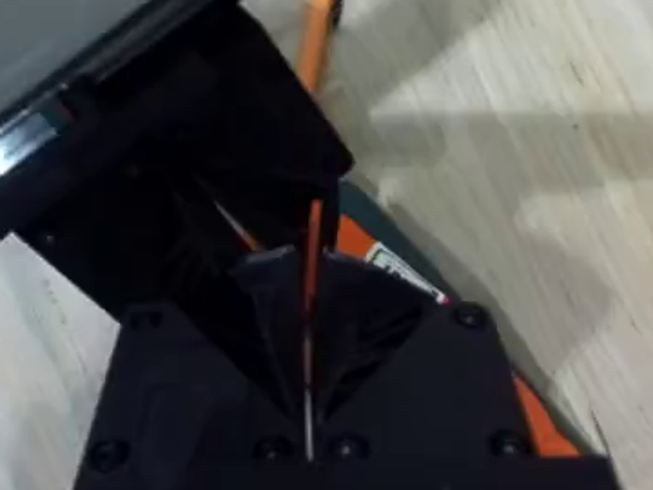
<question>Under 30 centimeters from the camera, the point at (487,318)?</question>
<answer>yes</answer>
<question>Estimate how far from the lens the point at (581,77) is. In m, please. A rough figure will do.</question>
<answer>About 0.31 meters.</answer>
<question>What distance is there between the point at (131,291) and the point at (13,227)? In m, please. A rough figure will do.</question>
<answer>Somewhere around 0.04 meters.</answer>
